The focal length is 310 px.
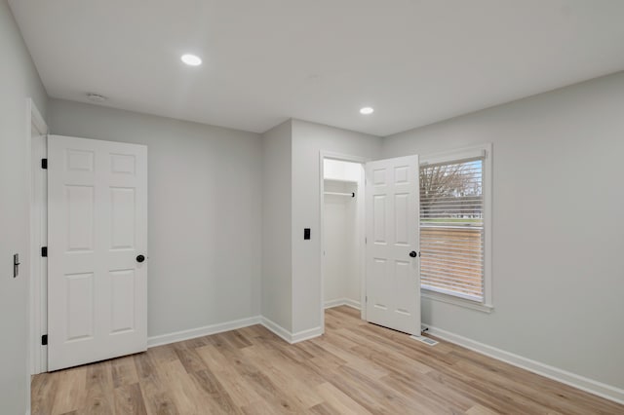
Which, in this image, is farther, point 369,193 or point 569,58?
point 369,193

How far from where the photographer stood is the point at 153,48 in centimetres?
212

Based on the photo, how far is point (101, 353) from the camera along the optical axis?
9.93 feet

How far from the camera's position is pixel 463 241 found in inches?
137

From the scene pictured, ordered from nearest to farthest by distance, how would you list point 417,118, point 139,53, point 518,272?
point 139,53, point 518,272, point 417,118

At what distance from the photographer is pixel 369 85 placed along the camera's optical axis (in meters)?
2.72

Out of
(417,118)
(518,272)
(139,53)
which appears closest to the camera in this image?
(139,53)

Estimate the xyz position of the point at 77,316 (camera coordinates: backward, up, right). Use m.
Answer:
(-2.94, -1.04, -2.25)

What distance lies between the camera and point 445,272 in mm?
3670

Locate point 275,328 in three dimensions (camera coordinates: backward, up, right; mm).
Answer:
(-3828, -1514, -456)

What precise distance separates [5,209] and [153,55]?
135 cm

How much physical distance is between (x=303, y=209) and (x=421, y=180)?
1.60m

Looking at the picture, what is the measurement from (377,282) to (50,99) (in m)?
4.14

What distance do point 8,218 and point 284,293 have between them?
2.61m

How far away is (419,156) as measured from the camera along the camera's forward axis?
3.90 m

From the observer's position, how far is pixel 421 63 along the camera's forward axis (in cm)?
233

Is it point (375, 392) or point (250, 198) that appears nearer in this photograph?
point (375, 392)

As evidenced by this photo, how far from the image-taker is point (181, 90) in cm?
281

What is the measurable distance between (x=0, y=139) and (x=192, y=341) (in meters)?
2.78

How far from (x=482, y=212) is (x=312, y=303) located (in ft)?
7.12

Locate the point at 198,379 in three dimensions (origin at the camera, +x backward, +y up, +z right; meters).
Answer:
(-2.72, -1.53, -1.01)

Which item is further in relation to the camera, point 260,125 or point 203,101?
point 260,125

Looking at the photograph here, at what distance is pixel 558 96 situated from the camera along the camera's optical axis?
2.77 m
